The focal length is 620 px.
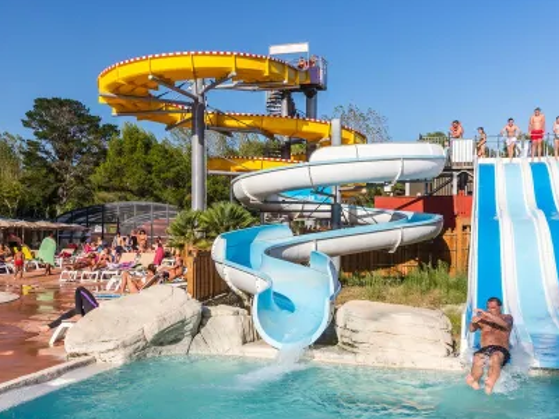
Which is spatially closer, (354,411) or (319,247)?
(354,411)

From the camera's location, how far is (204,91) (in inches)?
729

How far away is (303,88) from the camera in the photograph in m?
22.2

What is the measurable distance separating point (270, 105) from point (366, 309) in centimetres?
1803

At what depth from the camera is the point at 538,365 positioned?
22.3 feet

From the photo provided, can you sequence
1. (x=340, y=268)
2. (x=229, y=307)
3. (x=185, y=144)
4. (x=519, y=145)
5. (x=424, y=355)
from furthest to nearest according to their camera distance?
(x=185, y=144), (x=519, y=145), (x=340, y=268), (x=229, y=307), (x=424, y=355)

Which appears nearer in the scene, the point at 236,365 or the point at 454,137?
the point at 236,365

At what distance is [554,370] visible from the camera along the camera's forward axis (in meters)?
6.94

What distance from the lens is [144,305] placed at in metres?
8.01

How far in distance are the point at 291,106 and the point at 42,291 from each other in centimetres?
1275

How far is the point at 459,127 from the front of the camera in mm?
16841

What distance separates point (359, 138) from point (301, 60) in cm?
342

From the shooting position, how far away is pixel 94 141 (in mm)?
51287

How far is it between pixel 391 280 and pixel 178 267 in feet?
14.6

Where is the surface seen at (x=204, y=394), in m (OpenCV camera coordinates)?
(-0.77, 1.91, 6.30)

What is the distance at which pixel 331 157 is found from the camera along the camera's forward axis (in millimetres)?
12141

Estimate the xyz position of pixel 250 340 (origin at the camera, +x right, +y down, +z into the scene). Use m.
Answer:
(-0.40, 1.81, 8.49)

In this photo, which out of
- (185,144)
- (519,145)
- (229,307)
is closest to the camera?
(229,307)

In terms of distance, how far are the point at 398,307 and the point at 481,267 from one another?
2.78m

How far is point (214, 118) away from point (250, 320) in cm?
1288

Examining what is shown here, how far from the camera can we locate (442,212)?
15.4 metres

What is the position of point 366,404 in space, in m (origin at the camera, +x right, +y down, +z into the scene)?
(0.87, 1.94, 6.04)

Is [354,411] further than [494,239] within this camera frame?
No
